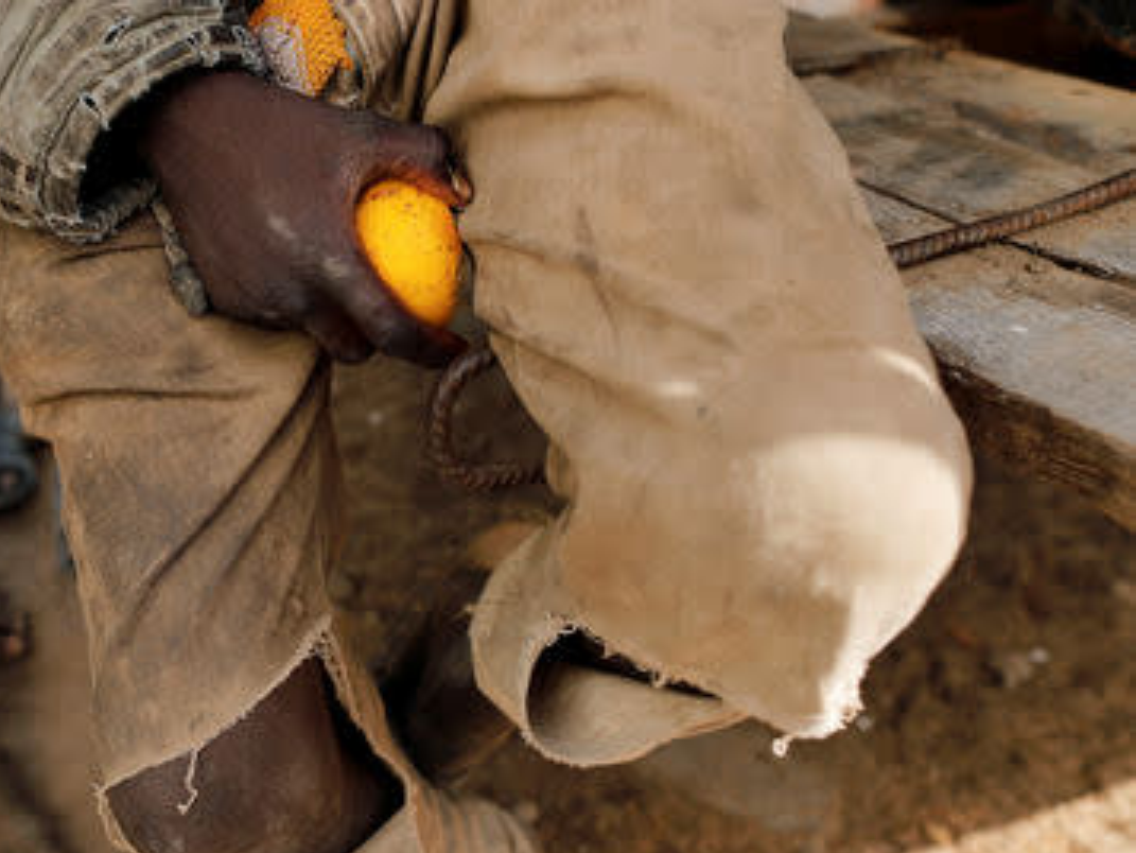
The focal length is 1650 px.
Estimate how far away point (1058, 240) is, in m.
0.721
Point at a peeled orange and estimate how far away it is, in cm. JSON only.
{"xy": [412, 246], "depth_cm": 65.1}
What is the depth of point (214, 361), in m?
0.680
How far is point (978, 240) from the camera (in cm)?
71.9
